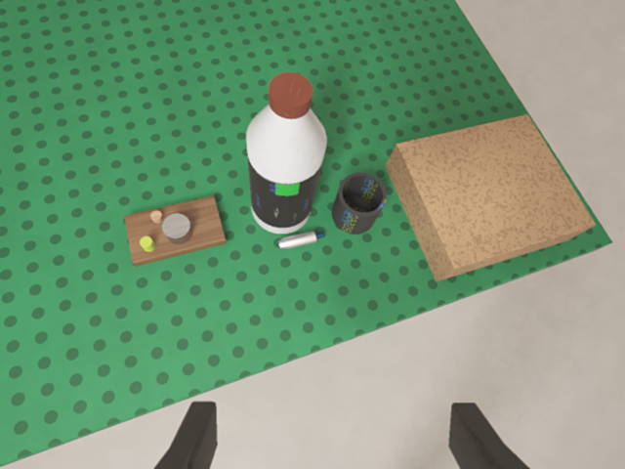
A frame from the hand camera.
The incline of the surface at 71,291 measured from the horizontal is 0 degrees.
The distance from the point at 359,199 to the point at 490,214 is 13.5 cm.
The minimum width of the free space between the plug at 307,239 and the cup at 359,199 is 1.9 cm.
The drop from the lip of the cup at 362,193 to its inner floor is 4.4 cm.
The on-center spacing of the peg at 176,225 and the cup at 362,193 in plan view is 18.3 cm.
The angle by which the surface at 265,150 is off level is 62 degrees.
